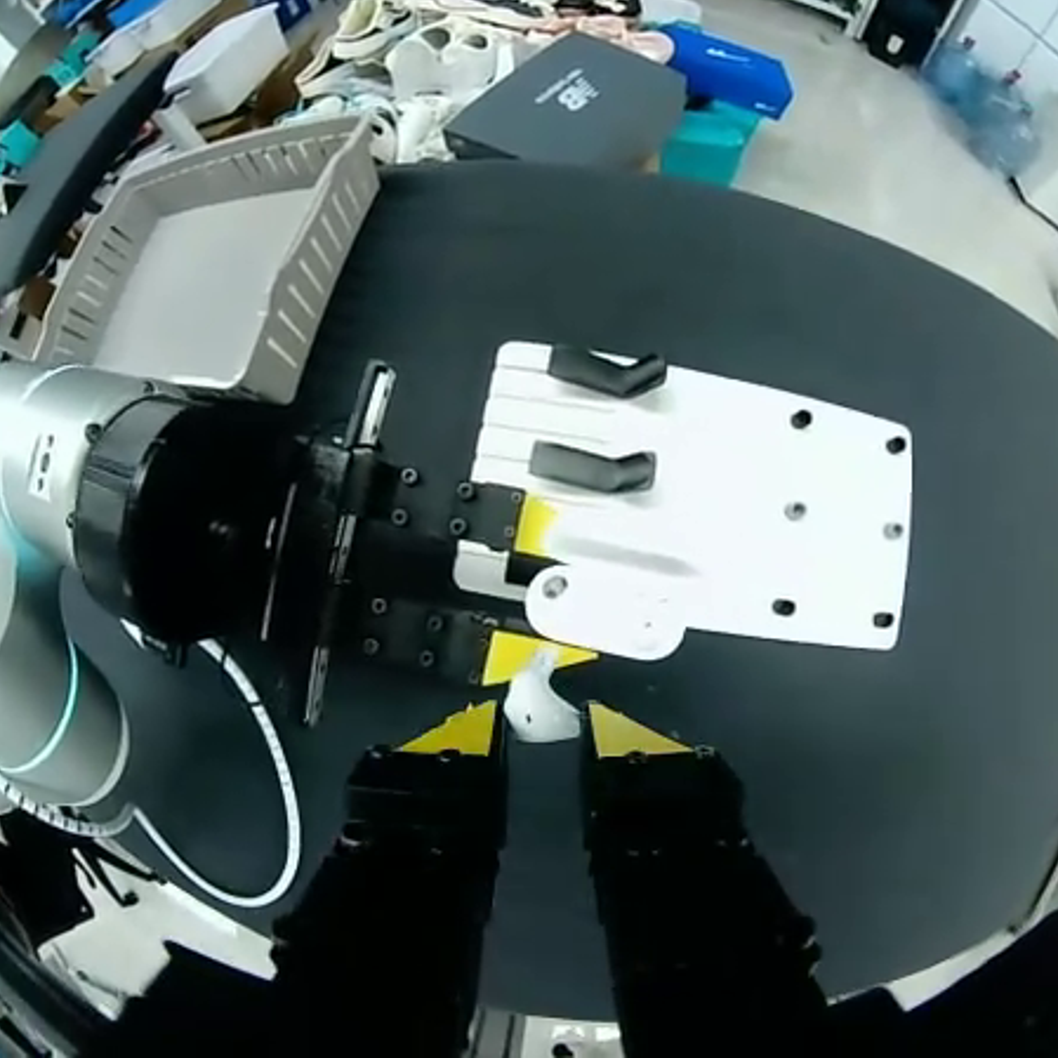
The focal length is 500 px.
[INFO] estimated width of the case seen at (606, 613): 0.9 inches
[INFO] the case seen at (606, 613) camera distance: 5.8 inches
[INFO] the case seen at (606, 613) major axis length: 1.9 inches
